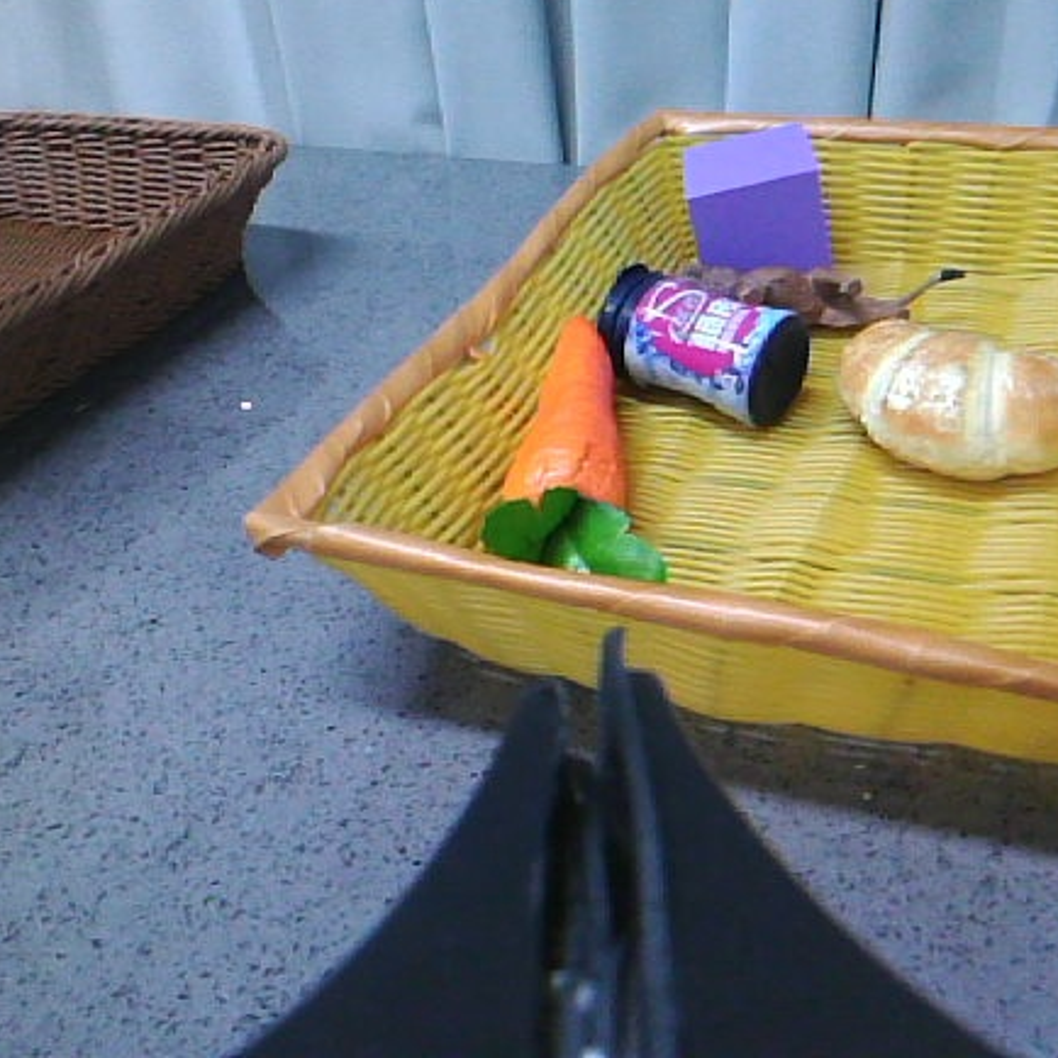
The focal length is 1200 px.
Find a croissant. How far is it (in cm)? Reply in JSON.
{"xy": [964, 405], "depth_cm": 42.3}
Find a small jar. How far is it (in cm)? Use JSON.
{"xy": [683, 337], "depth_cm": 48.0}
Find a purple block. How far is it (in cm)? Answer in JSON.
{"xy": [754, 181], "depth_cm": 53.3}
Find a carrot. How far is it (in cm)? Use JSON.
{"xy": [569, 449], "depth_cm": 39.8}
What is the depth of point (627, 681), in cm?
11.5
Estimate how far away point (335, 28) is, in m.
0.802
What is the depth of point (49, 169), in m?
0.699
